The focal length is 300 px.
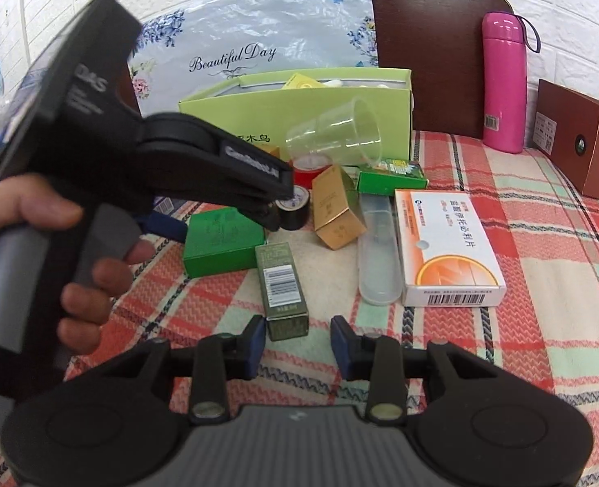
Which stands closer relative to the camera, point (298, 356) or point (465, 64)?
point (298, 356)

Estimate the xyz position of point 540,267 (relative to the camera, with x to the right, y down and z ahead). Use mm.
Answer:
(186, 17, 180)

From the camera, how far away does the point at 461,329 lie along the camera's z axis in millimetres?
156

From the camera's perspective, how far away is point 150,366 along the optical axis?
0.227 ft

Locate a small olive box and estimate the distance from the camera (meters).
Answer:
(282, 284), 0.157 meters

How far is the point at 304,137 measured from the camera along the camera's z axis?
268 millimetres

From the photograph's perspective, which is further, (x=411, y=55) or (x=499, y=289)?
(x=411, y=55)

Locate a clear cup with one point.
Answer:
(337, 133)

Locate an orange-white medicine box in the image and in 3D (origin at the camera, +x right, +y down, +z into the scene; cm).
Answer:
[445,246], at (9.6, 0.1, 18.3)

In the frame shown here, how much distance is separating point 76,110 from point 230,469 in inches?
4.31

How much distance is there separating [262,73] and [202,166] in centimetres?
39.6

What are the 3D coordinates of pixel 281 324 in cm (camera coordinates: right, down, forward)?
(-0.9, 4.1, 15.0)

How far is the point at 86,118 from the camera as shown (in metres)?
0.08

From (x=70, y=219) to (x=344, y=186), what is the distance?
0.613ft

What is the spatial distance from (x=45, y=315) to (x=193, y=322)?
10.2 cm

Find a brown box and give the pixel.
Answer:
(578, 139)

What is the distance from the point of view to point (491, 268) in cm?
16.2

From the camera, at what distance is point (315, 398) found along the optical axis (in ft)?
0.44

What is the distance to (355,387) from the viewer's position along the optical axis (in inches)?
5.43

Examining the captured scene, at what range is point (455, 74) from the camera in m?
0.34

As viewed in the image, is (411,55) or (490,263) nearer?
(490,263)
